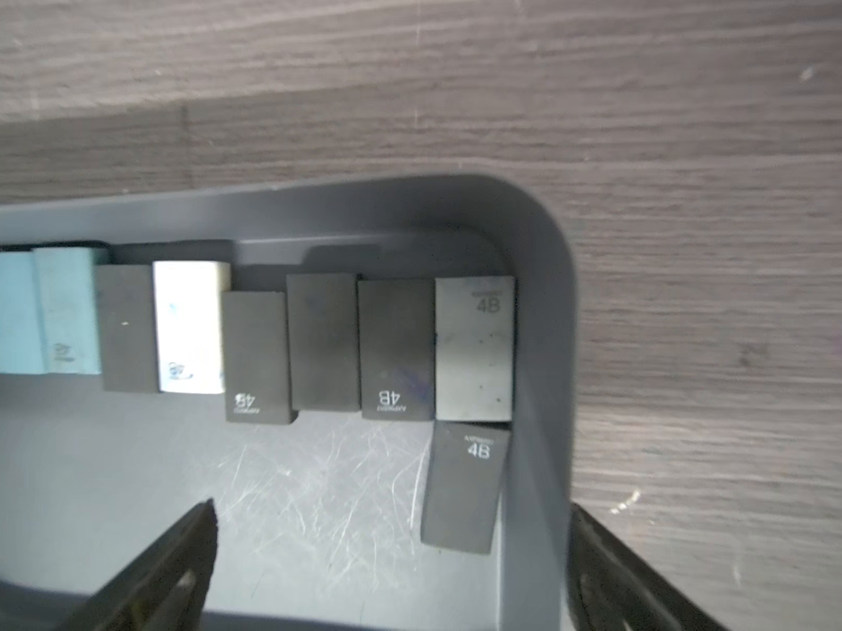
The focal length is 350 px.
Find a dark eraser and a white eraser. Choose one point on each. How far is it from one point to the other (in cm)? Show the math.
Dark eraser: pixel (394, 303), depth ≈ 11.5 cm
White eraser: pixel (191, 283), depth ≈ 12.3 cm
Offset in the image plane ≈ 7.1 cm
Depth offset = 12.3 - 11.5 = 0.8 cm
Total distance = √(offset in the image plane² + depth offset²) = √(7.1² + 0.8²) = 7.1 cm
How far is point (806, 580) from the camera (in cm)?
11.9
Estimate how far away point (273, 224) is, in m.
0.11
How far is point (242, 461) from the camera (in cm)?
14.3
